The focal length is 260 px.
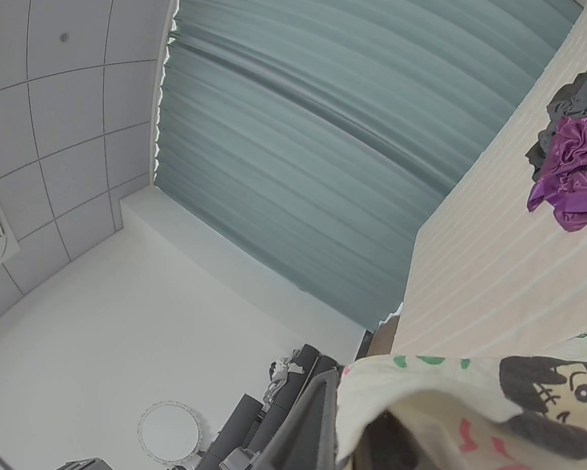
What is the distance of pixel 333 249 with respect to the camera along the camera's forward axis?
213.2 centimetres

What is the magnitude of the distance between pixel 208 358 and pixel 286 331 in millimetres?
743

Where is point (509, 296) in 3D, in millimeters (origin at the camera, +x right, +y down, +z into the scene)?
(417, 122, 400)

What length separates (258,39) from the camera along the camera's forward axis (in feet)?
5.055

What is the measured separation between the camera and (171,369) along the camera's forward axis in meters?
2.013

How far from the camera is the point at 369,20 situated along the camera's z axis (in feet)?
3.873

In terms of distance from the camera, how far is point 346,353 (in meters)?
2.220

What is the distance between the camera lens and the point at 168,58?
6.473 feet

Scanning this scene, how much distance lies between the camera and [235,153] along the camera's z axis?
2111 mm

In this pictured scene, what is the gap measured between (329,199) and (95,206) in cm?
227.0

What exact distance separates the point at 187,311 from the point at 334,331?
1408 mm

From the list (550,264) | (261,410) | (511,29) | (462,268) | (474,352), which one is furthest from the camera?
(261,410)

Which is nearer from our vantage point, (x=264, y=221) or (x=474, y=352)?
(x=474, y=352)

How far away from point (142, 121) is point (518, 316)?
2.942 metres

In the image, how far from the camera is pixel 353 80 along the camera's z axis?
140.5 centimetres

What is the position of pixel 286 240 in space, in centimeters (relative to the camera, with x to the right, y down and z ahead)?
(-6.6, 4.9, 233.5)

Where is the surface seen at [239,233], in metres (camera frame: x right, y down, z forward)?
(-0.537, -0.015, 2.591)

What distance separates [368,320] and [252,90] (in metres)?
2.213

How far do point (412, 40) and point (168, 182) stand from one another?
2.604 metres

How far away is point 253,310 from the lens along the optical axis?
7.523ft

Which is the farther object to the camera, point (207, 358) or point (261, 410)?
point (207, 358)

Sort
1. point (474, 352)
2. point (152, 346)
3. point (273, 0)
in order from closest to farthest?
1. point (474, 352)
2. point (273, 0)
3. point (152, 346)

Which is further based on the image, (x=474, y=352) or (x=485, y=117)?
(x=485, y=117)
